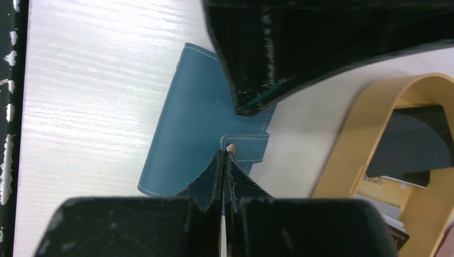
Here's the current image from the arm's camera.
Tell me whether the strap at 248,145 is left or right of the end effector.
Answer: Hmm, right.
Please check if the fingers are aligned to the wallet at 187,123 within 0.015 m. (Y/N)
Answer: N.
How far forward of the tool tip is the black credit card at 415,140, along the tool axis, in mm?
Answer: 33 mm.
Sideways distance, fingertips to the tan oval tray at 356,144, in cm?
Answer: Roughly 10.0 cm right.
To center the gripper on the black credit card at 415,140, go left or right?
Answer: Easy: right.
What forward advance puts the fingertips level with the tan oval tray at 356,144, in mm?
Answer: Still 19 mm.
